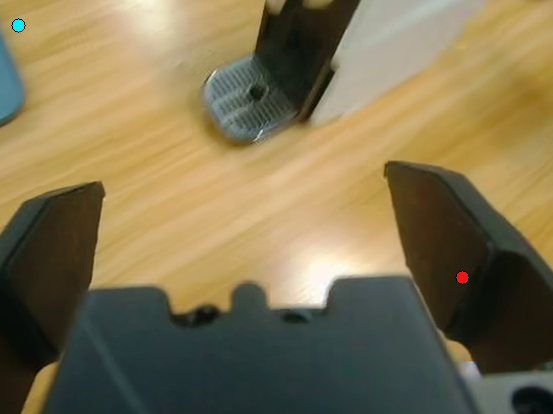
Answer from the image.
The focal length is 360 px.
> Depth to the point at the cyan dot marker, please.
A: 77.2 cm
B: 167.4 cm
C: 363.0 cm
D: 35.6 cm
D
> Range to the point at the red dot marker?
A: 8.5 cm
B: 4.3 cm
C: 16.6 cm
A
